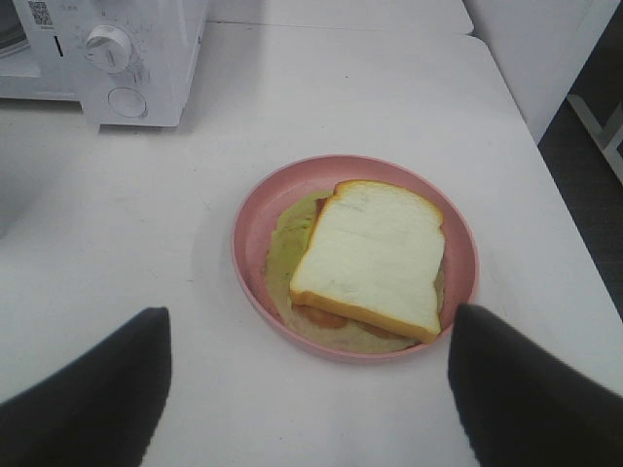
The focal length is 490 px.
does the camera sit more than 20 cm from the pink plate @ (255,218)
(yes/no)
Yes

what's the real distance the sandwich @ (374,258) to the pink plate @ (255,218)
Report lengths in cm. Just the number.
12.2

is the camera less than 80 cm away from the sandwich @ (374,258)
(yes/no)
Yes

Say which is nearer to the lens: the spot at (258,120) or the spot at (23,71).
spot at (23,71)

